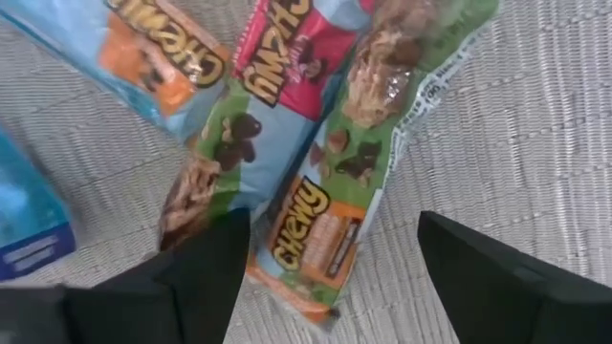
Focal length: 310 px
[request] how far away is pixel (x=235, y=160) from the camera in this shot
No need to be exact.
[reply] 9 centimeters
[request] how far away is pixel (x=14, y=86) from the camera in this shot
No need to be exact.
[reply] 11 centimeters
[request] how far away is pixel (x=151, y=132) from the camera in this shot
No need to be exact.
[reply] 12 centimeters
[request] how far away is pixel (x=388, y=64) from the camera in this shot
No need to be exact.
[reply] 8 centimeters
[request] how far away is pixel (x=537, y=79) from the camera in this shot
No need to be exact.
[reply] 11 centimeters
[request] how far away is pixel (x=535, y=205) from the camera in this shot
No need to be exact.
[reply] 12 centimeters
